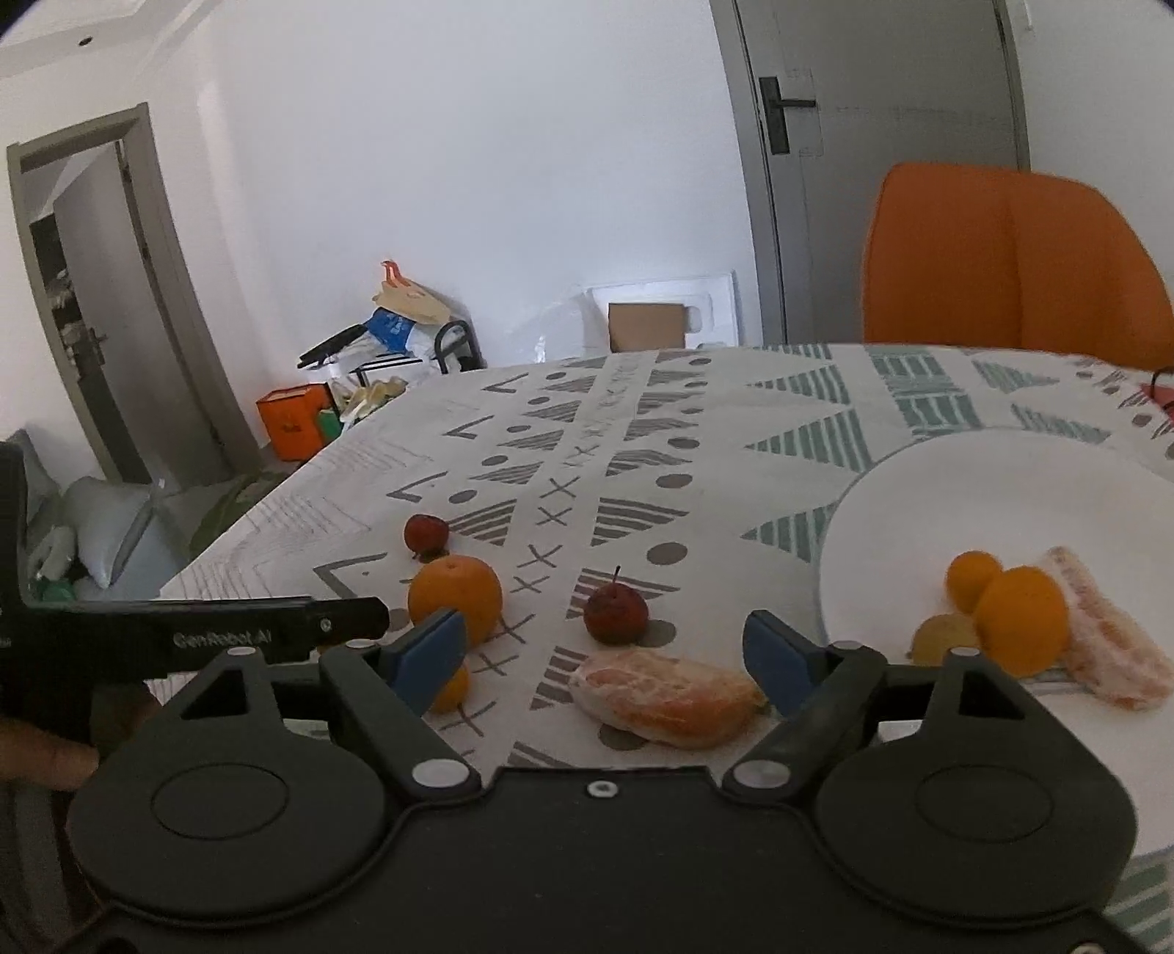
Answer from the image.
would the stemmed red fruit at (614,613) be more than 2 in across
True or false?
False
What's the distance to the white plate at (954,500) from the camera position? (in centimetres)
The camera sees the white plate at (954,500) at a depth of 20.0 cm.
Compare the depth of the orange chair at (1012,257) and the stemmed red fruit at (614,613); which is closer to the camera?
Of the orange chair at (1012,257) and the stemmed red fruit at (614,613), the lower depth value goes to the stemmed red fruit.
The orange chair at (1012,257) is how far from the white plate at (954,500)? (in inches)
distance from the white plate at (954,500) to the orange chair at (1012,257) is roughly 22.1 in
